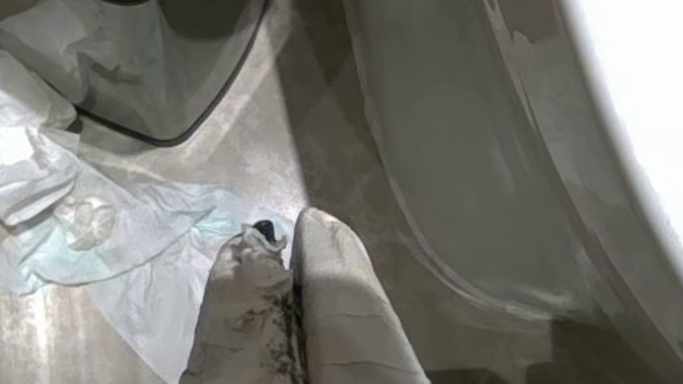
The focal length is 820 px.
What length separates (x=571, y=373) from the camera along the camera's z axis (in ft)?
2.428

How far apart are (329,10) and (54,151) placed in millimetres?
295

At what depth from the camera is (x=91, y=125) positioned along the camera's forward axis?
69.6 cm

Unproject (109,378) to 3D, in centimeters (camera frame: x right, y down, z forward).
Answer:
(-19.5, 15.6, 65.9)

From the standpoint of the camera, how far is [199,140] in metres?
0.746

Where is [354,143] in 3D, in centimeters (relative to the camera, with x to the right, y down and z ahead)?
(0.9, -4.3, 77.1)

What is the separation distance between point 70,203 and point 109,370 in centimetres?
14.5

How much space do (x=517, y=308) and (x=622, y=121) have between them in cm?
48.6

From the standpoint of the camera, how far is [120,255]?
67.2 cm

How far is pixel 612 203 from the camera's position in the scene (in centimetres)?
28.3

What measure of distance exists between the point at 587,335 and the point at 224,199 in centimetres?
33.8

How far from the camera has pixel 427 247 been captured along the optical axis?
0.750 m

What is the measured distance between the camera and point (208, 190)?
0.733 metres

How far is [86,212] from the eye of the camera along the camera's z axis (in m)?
0.665

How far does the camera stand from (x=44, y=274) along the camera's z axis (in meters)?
0.665

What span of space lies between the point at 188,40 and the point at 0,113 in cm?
21.6

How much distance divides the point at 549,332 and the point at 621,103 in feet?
1.666

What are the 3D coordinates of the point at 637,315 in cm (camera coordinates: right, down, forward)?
(10.3, 4.5, 30.7)
